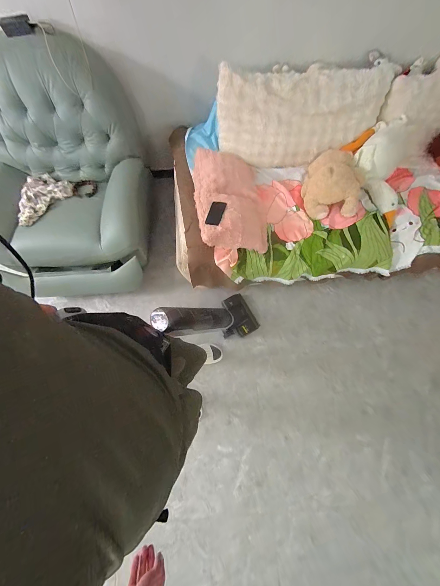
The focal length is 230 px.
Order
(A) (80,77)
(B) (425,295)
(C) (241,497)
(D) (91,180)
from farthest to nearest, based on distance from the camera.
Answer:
(B) (425,295) > (D) (91,180) > (C) (241,497) > (A) (80,77)

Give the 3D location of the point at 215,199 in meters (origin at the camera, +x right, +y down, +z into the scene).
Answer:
(-0.026, -0.543, 1.333)

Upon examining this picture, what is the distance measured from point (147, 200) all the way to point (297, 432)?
181.0 cm

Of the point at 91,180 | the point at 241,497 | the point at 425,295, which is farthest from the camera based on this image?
the point at 425,295

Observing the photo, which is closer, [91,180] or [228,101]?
[228,101]

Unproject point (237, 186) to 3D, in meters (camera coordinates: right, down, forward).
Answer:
(0.108, -0.659, 1.419)

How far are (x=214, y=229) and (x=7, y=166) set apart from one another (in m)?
1.53

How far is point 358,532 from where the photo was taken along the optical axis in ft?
4.12

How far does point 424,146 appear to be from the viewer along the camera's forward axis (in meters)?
1.63

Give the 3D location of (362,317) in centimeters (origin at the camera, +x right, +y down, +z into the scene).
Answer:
(104.3, 18.1, 167.6)

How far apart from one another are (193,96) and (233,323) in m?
1.53

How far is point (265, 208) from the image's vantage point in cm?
147.1

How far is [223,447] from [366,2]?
256.4cm

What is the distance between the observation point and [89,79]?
1.14 m

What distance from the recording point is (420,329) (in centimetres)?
159.0

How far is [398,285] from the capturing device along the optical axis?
174.8 cm

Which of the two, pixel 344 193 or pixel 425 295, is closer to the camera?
pixel 344 193

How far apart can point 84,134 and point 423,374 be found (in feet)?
8.52

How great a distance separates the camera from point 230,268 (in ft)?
4.44

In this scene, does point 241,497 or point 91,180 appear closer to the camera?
point 241,497

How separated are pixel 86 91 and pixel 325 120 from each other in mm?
1357

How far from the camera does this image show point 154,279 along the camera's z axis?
5.999ft

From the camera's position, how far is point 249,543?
118.3cm
